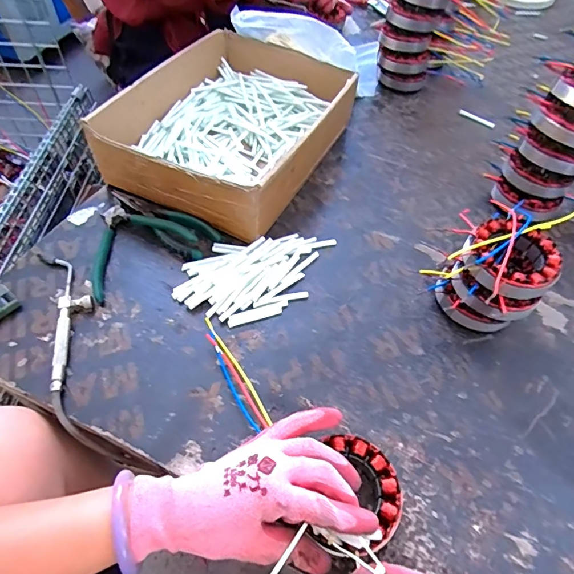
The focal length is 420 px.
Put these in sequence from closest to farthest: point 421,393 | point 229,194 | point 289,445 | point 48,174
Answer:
point 289,445
point 421,393
point 229,194
point 48,174

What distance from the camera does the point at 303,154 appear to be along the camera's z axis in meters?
0.515

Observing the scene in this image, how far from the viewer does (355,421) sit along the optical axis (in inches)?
15.45

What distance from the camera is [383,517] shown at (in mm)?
319

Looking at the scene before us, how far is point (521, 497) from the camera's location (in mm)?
358

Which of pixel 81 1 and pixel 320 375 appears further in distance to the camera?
pixel 81 1

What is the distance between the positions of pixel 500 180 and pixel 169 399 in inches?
20.20

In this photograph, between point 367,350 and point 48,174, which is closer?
point 367,350

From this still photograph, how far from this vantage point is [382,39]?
0.703 m

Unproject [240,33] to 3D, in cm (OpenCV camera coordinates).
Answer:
(-7.2, -39.3, 65.0)

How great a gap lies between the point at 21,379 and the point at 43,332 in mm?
51

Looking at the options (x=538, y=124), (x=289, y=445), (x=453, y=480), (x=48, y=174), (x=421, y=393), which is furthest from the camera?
(x=48, y=174)

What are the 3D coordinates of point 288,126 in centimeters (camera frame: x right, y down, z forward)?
(0.3, -23.9, 62.4)

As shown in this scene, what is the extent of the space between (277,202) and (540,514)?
40.4cm

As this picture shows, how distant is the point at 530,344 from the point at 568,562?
0.202 m

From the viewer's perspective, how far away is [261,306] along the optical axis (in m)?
0.457

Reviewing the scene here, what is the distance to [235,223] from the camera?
0.495m

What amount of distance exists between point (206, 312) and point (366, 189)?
29.6cm

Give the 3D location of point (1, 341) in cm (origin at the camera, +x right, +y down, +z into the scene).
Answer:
(-28.6, 5.5, 41.9)

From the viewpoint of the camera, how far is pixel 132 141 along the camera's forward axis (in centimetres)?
55.4

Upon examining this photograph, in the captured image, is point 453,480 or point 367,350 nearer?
point 453,480

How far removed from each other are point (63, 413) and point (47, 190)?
2.395 feet

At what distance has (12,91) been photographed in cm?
110.8
